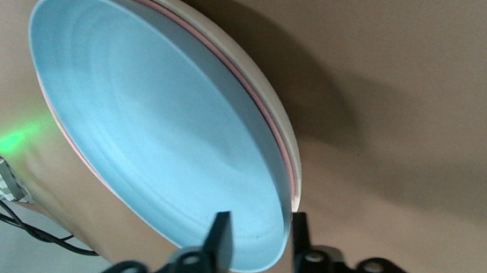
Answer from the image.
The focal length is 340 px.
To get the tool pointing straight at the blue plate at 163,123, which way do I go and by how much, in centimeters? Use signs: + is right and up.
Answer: (-7.0, 3.9)
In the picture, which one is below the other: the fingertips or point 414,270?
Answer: point 414,270
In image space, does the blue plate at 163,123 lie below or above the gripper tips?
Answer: above
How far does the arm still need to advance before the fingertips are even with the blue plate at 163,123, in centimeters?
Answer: 7.2
